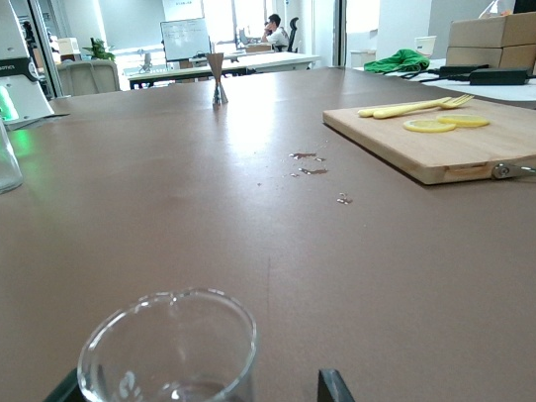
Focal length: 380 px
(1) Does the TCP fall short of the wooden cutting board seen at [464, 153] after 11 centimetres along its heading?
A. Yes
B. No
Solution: A
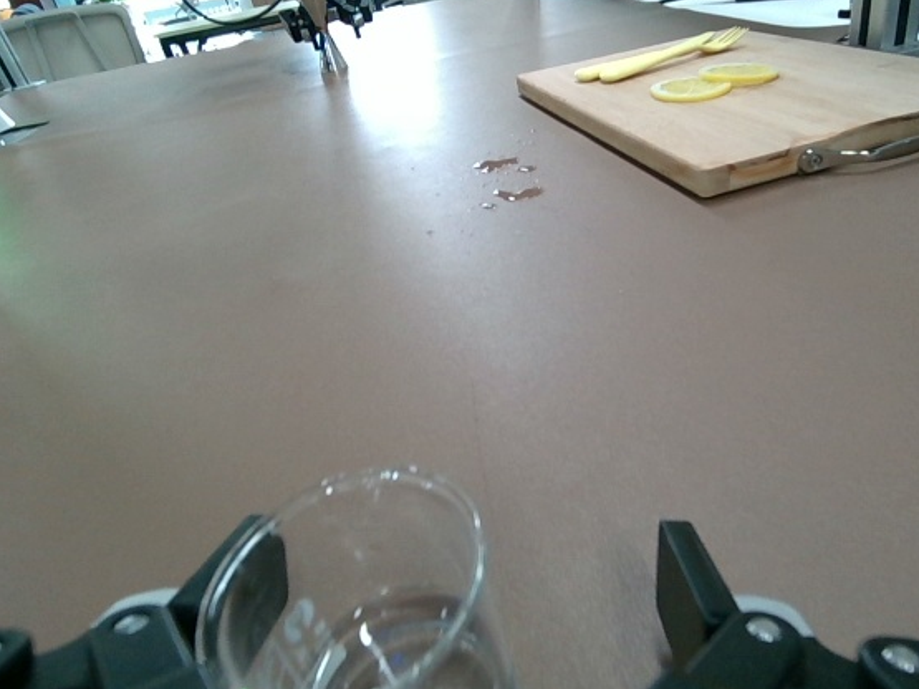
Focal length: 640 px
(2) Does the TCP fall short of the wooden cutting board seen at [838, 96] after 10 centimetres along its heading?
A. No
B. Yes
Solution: B
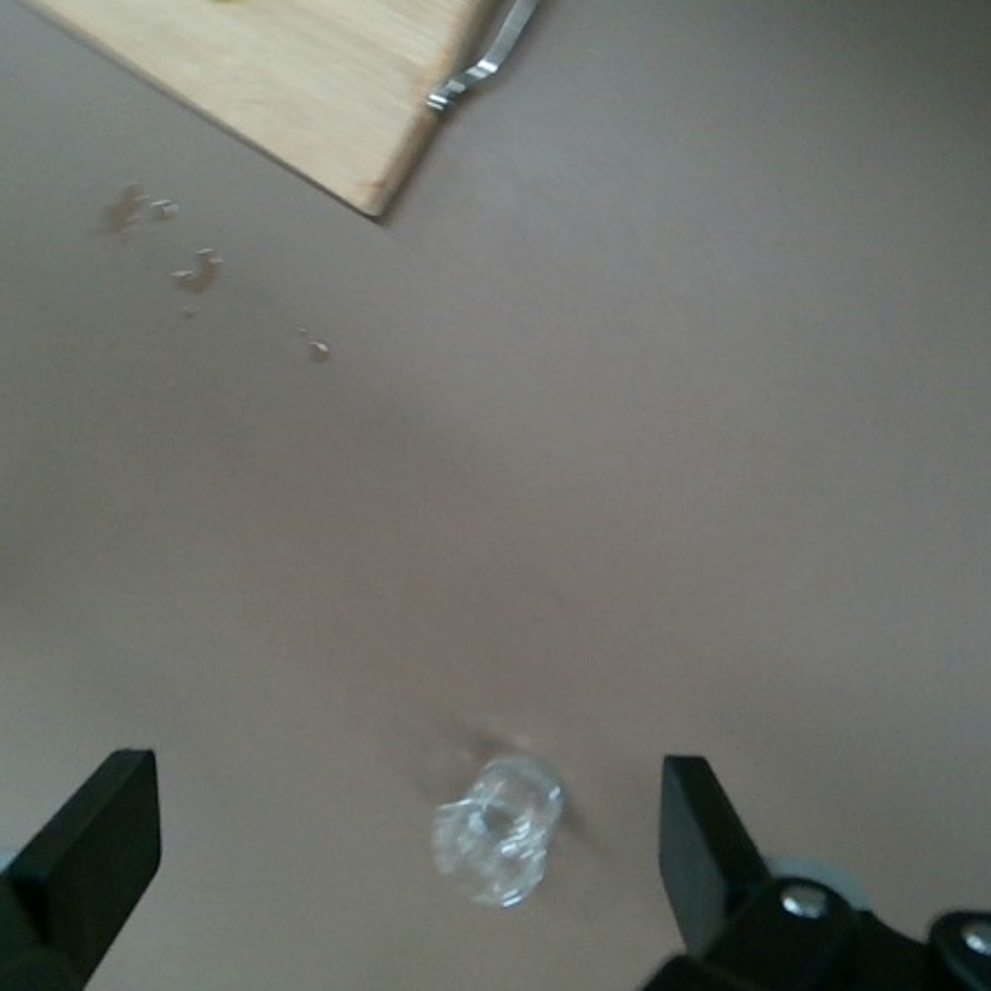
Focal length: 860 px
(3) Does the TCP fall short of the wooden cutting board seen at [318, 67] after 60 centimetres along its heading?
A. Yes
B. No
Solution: B
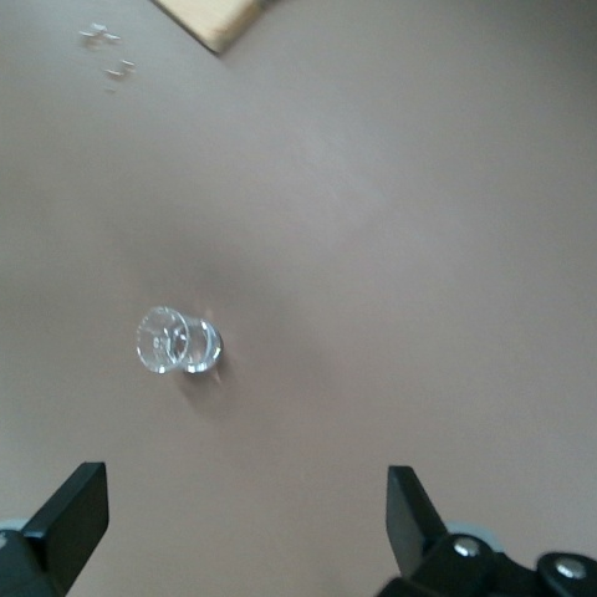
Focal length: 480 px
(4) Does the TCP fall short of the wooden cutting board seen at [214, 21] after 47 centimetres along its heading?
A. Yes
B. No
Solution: B
